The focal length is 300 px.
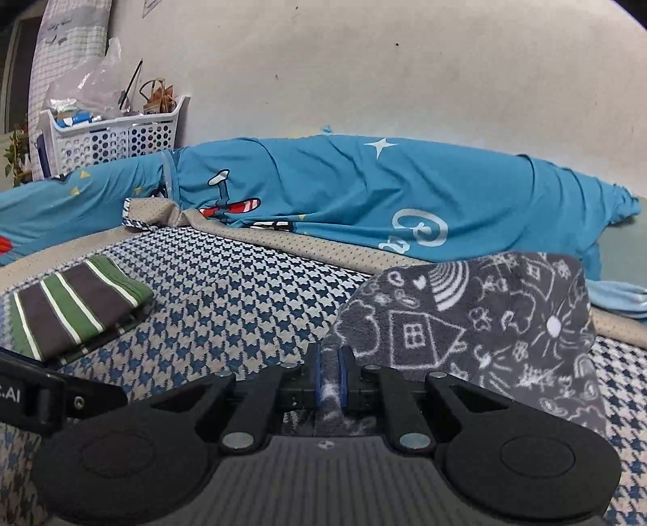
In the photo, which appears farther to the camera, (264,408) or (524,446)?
(264,408)

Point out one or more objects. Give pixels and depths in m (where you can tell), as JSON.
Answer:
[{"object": "blue cartoon-print quilt", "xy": [364, 194], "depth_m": 0.396}, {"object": "white perforated basket", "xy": [121, 138], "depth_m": 0.560}, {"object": "grey fleece garment", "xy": [485, 320]}, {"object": "bed", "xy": [251, 300], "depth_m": 0.324}, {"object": "wall", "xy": [364, 69], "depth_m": 0.423}]

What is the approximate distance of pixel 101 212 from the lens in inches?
19.33

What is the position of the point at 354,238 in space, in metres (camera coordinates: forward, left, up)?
(0.407, -0.039, 0.057)

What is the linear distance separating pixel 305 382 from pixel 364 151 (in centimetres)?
37.7

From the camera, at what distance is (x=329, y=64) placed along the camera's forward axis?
451mm

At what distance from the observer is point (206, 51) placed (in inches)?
23.08

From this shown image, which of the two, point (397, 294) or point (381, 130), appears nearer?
point (397, 294)

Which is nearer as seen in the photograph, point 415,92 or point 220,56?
point 415,92

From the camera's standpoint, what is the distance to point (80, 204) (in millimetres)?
442

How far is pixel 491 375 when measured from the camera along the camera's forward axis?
136 mm

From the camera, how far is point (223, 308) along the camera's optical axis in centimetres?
31.2

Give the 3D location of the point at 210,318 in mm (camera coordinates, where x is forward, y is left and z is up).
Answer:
(295, 118, -38)

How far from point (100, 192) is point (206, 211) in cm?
24.7

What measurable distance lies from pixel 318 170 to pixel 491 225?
26.1 cm

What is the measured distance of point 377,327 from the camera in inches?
6.11

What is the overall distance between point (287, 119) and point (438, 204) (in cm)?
36.9

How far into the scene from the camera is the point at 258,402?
0.241 ft
